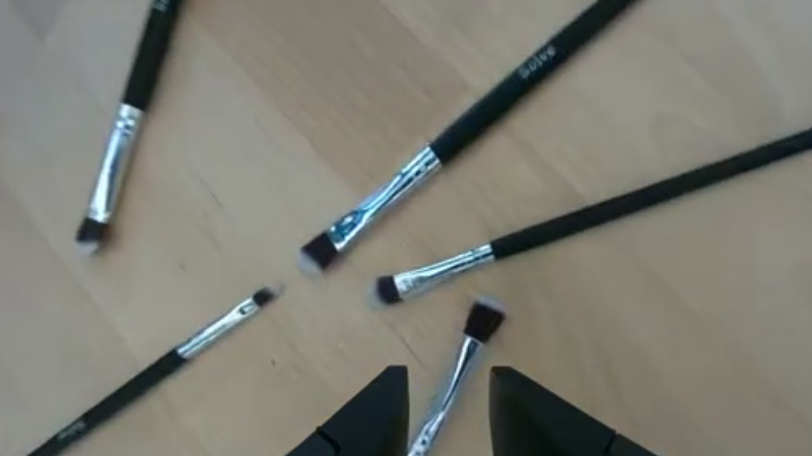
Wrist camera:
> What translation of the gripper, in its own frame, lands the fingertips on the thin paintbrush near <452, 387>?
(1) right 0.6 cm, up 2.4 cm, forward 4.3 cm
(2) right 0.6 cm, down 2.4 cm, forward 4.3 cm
2
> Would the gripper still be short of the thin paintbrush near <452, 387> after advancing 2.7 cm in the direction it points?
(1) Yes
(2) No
1
